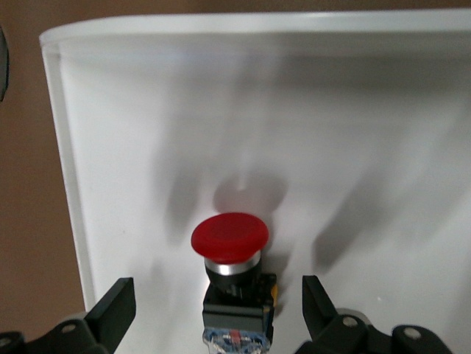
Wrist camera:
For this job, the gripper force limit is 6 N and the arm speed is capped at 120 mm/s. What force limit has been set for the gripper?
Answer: The gripper force limit is 6 N.
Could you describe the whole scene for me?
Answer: A red mushroom-shaped push button with a metallic collar and a black body sits in a white tray or bin. Two black gripper fingers reach in from the bottom of the view, one on each side of it. Soft shadows fall across the white surface, and a brown area shows outside the rim.
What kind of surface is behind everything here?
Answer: It is a smooth white tray or bin with a raised rim, resting on something brown.
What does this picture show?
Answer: It shows a red-topped push button in a white container, between the two black fingers of a gripper.
How far must the end effector travel sideways and vertically to aim directly at the red button at <230, 243> (cm)? Answer in a sentence.
Answer: The horizontal and vertical correction to target the red button at <230, 243> is 0.8 cm to the right and 3.3 cm up.
